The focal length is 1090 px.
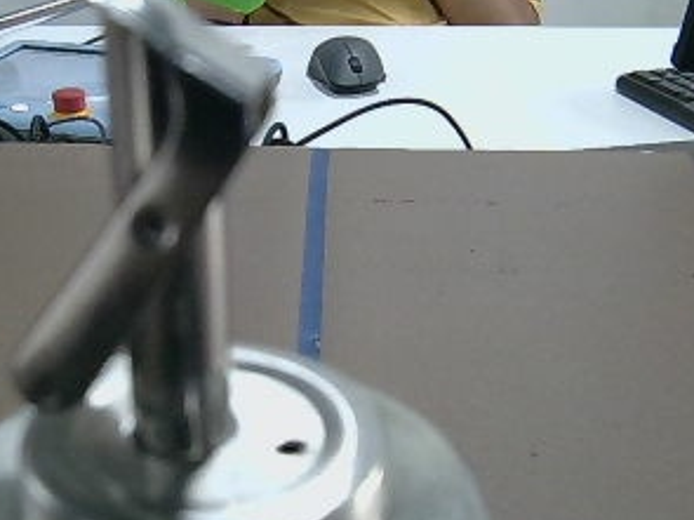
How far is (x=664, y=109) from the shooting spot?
1.045 m

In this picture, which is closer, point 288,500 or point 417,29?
point 288,500

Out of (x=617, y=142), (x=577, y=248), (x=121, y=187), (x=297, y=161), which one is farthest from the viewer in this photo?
(x=617, y=142)

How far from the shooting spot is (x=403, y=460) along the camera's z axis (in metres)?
0.103

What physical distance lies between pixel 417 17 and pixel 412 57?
12.56 inches

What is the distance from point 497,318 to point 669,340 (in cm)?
7.0

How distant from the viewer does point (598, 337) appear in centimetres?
46.5

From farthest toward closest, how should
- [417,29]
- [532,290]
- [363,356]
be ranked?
[417,29] > [532,290] > [363,356]

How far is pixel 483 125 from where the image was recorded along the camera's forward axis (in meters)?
1.016

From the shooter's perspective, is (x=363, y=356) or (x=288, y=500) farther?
(x=363, y=356)

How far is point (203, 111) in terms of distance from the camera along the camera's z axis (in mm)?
79

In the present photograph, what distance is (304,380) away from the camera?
0.342ft

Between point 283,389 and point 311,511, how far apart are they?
1.7 cm

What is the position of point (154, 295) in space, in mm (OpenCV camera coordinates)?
(-16, 3, 87)

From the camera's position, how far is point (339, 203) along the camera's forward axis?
58.5 cm

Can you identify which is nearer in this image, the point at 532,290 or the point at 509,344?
the point at 509,344

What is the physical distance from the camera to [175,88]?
3.11 inches

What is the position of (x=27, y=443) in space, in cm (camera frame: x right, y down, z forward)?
(-2.9, 1.6, 9.4)

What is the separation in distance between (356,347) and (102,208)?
0.188 meters

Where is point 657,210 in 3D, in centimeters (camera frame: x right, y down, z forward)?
(16.0, -2.5, 58.9)

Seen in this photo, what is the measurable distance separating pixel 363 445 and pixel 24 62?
1.040m

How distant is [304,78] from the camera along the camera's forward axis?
112.6cm
